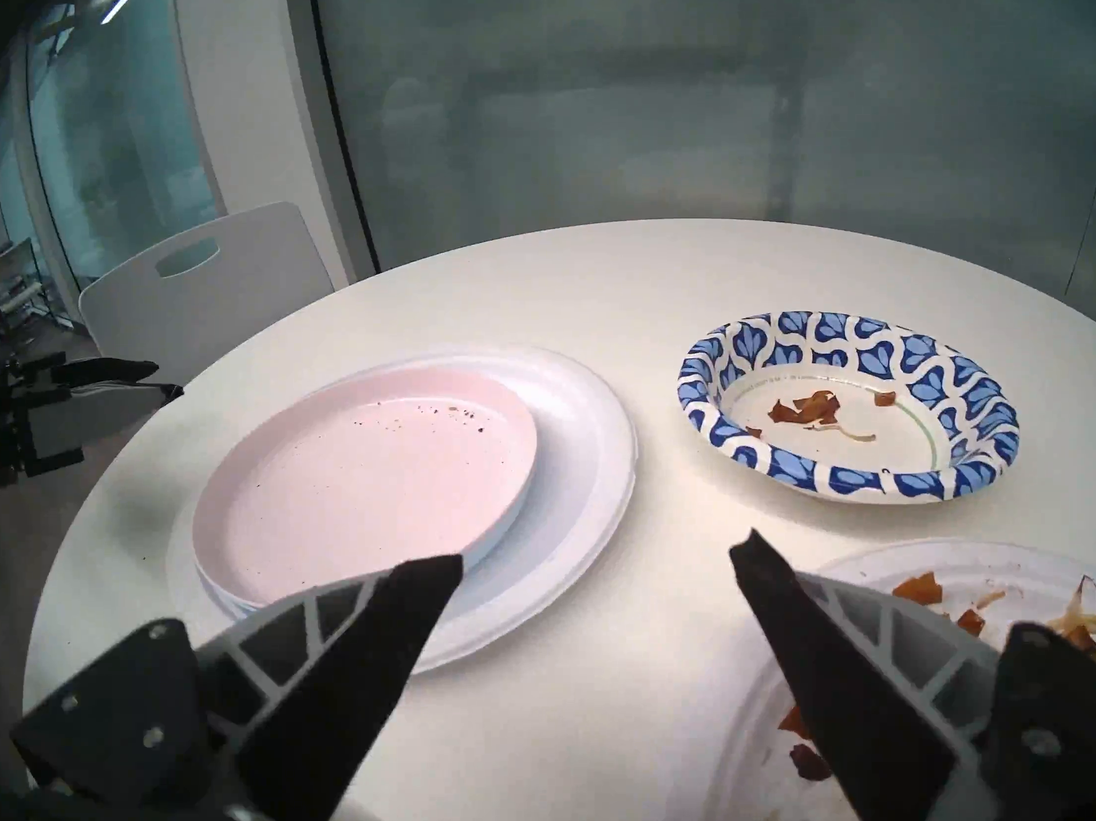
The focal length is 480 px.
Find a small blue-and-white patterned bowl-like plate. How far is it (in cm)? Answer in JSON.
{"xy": [920, 430], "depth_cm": 27.4}
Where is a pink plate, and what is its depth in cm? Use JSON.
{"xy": [389, 467], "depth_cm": 27.4}
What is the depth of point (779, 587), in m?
0.092
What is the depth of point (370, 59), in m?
0.821
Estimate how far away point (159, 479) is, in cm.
28.9
